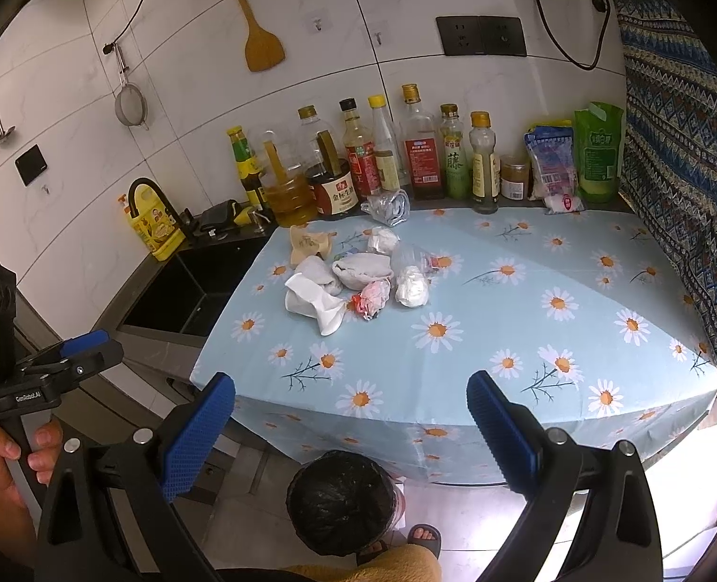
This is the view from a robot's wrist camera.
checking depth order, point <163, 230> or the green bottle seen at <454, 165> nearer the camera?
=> green bottle seen at <454, 165>
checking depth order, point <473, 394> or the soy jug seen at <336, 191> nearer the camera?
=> point <473, 394>
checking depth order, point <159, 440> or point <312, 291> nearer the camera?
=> point <159, 440>
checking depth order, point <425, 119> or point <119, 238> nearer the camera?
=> point <425, 119>
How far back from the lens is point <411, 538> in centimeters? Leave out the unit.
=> 70.5
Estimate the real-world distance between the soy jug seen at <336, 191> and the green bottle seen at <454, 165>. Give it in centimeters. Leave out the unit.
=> 25.3
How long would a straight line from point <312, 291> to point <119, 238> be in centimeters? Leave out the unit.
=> 74.4
